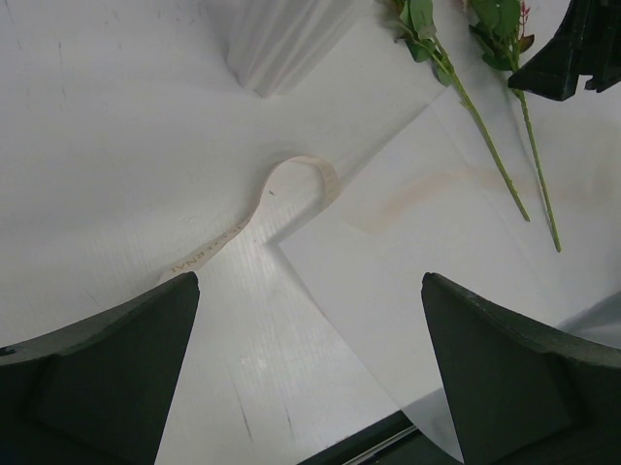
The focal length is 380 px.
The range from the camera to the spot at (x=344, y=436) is 0.402 metres.
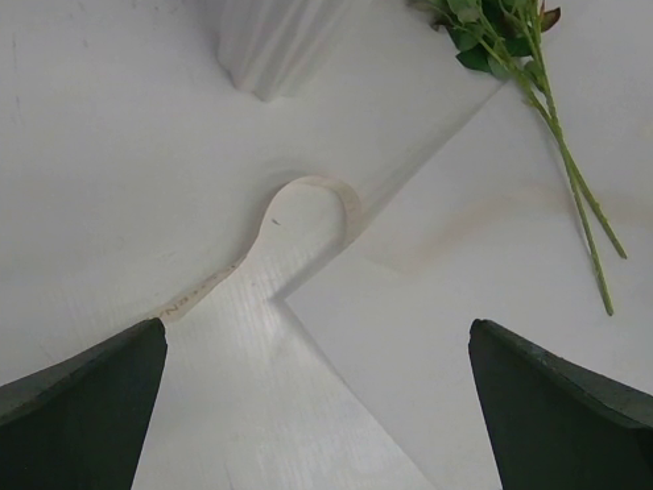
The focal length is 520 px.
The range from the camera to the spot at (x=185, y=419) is 0.358 metres.
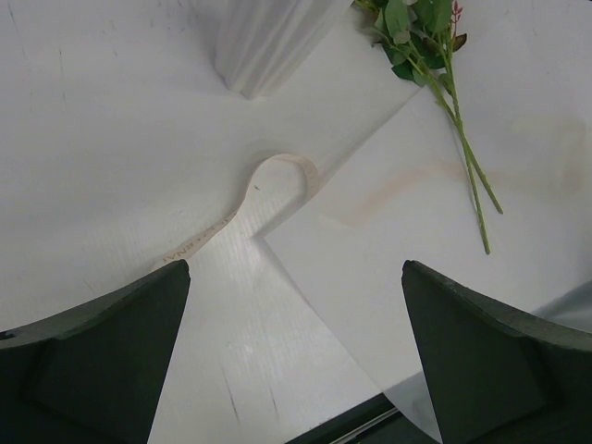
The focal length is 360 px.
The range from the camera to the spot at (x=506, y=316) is 0.086 metres.
